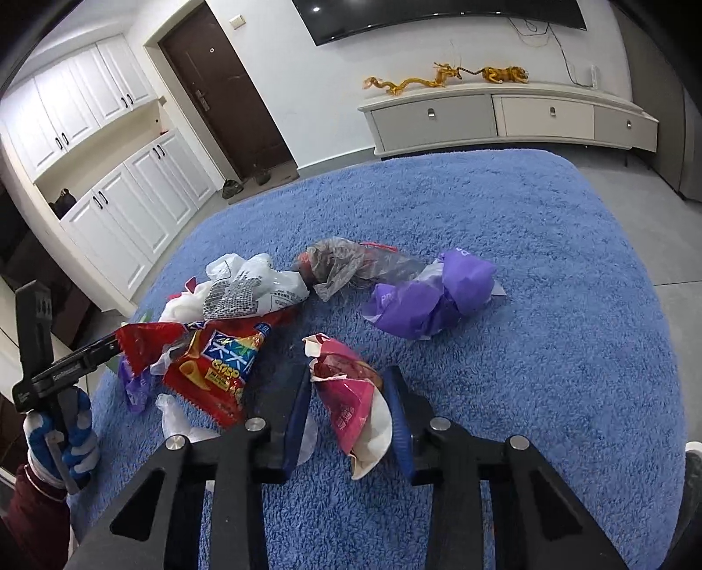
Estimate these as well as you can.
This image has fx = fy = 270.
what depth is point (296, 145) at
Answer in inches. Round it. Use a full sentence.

The estimated depth of point (296, 145) from the camera is 60 inches.

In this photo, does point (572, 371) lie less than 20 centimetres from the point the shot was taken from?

yes

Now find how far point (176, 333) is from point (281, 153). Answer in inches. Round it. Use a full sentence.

Point (176, 333) lies at a distance from point (281, 153) of about 98 inches.

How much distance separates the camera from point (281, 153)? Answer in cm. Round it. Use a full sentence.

From where the picture was taken, point (281, 153) is about 213 centimetres away.

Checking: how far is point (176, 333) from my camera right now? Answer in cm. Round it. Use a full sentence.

Point (176, 333) sits 12 centimetres from the camera.

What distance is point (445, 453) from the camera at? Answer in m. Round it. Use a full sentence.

Point (445, 453) is at a depth of 0.06 metres.

